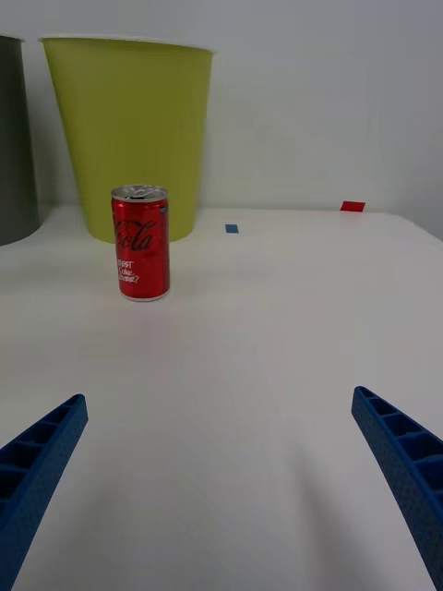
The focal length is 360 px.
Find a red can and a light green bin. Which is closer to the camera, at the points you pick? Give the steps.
Red can: pixel (141, 243), depth ~ 32.8 cm
Light green bin: pixel (128, 134), depth ~ 40.5 cm
Depths: 32.8 < 40.5
Closer to the camera: red can
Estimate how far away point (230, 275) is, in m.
0.428
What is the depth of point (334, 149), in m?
0.616
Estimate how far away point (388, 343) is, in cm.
32.9
